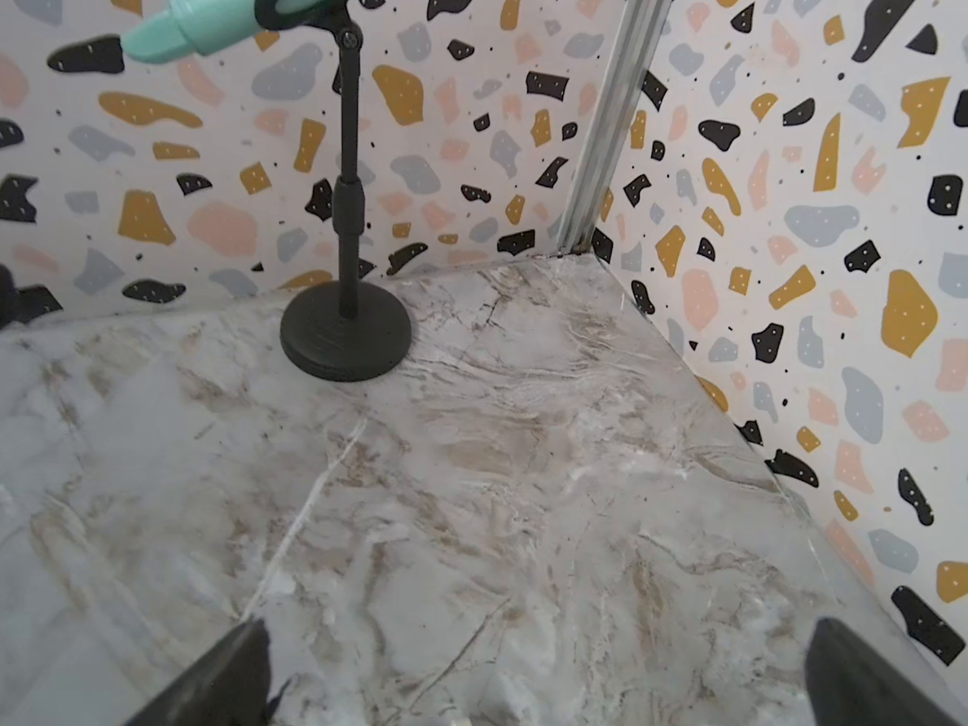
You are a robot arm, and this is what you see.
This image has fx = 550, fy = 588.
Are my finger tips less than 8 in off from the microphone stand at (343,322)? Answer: No.
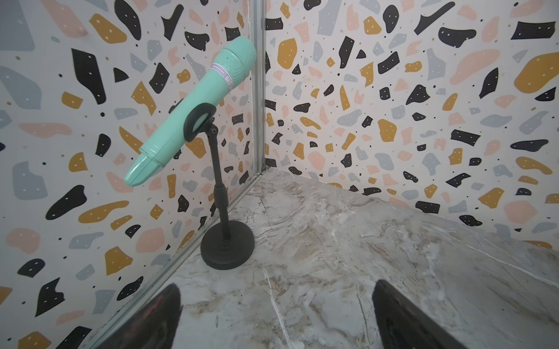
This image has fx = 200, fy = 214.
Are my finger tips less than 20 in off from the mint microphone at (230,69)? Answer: Yes.
